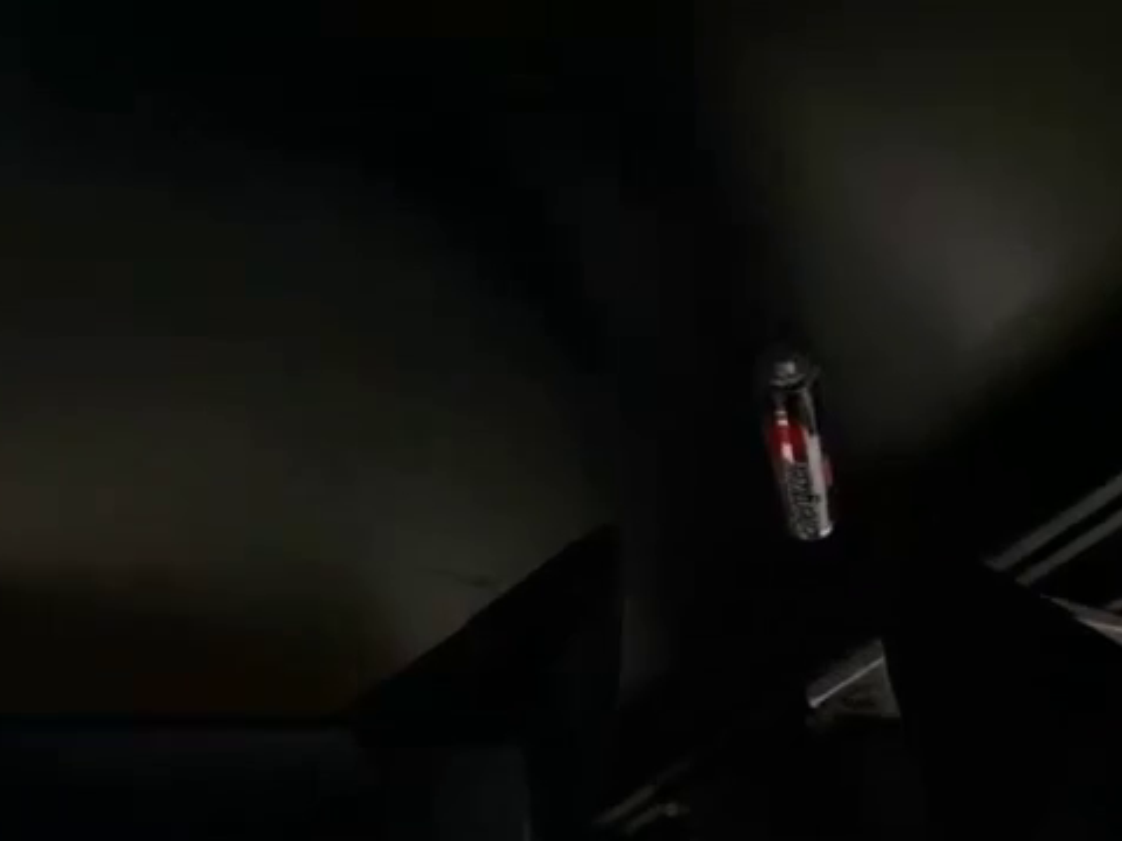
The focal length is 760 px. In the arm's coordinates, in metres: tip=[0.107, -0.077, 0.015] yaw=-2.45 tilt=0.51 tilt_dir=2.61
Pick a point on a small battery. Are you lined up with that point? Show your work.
Small battery: pixel (793, 435)
Where the gripper would land: (696, 416)
Offset right in the image: about 0.015 m
Offset up in the image: about -0.001 m
Image right, in the arm's axes = (cos(yaw), sin(yaw)) = (cos(-2.45), sin(-2.45)) = (-0.770, -0.638)
Image up, in the arm's axes = (-sin(yaw), cos(yaw)) = (0.638, -0.770)
Move = offset right * image right + offset up * image up = 0.015 * (-0.770, -0.638) + (-0.001) * (0.638, -0.770) = (-0.012, -0.009) m
New position = tip + move = (0.107, -0.077) + (-0.012, -0.009) = (0.095, -0.086) m
Distance to move = sqrt((-0.012)^2 + (-0.009)^2) = 0.015 m
Lined up (within 0.02 m)? 0.015 < 0.02, so yes
